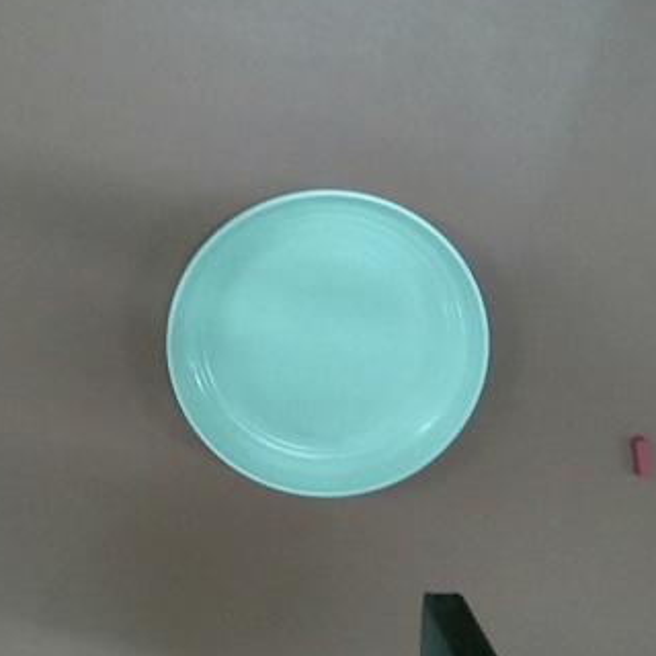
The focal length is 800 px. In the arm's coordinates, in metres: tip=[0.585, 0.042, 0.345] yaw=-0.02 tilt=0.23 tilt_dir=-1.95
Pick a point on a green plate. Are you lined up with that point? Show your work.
Green plate: pixel (326, 341)
Going straight down, the gripper lands at: (267, 247)
Gap right in the picture ~ 0.038 m
Gap up in the picture ~ -0.062 m
Picture right, in the arm's axes = (cos(yaw), sin(yaw)) = (cos(-0.02), sin(-0.02)) = (1.000, -0.020)
Picture up, in the arm's axes = (-sin(yaw), cos(yaw)) = (0.020, 1.000)
Move = gap right * picture right + gap up * picture up = 0.038 * (1.000, -0.020) + (-0.062) * (0.020, 1.000) = (0.037, -0.063) m
Target = tip + move = (0.585, 0.042) + (0.037, -0.063) = (0.622, -0.021) m
Distance to move = sqrt(0.037**2 + (-0.063)**2) = 0.073 m
Lined up (within 0.02 m)? 0.073 >= 0.02, so no
